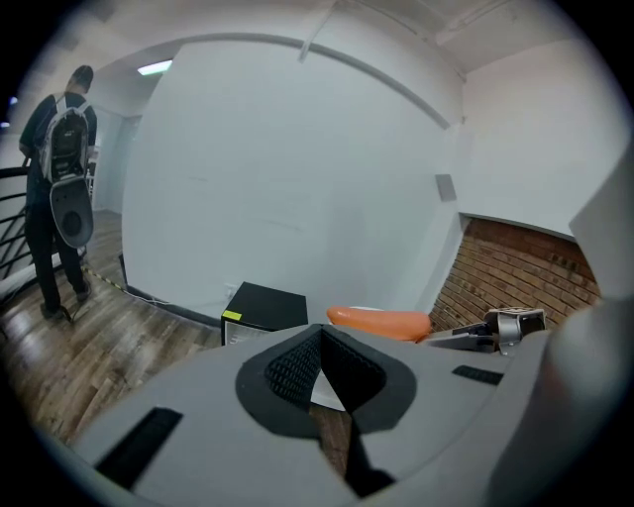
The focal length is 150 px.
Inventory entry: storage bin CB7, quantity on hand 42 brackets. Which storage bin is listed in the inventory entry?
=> CB7
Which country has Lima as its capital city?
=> Lima is the capital city of Peru.
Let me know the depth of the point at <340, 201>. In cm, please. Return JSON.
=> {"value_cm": 85.5}
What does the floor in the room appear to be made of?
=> Wood or wood-look planks
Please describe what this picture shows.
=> A wide-angle view of a room shows a person standing at the left with a backpack, a large white wall, a black box-like object, an orange rounded object and a section of brick wall, with pale grey equipment in the foreground.
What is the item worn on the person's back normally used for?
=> It is normally used for carrying belongings on one's back.
